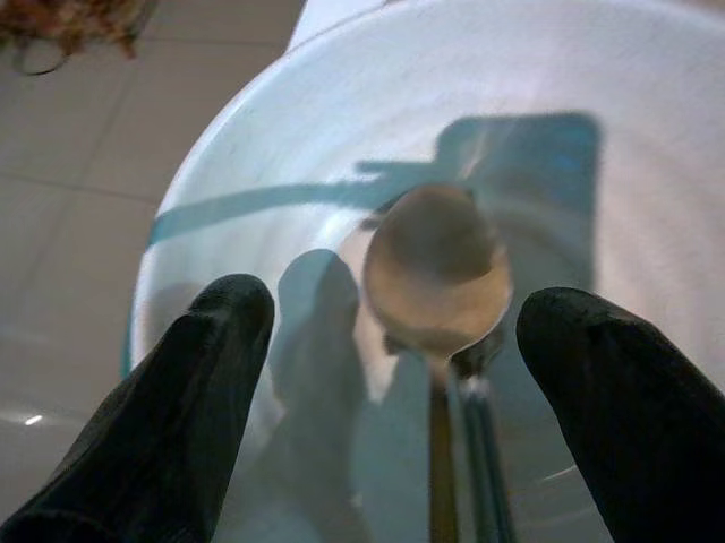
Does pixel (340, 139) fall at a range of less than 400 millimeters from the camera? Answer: yes
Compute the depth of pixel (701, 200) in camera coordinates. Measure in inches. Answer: 4.9 inches
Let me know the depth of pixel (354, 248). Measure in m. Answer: 0.157 meters
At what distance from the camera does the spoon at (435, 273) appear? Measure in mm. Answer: 124 millimeters
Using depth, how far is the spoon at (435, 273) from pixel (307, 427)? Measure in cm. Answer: 5.8 centimeters
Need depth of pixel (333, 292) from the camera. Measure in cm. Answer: 15.1 centimeters
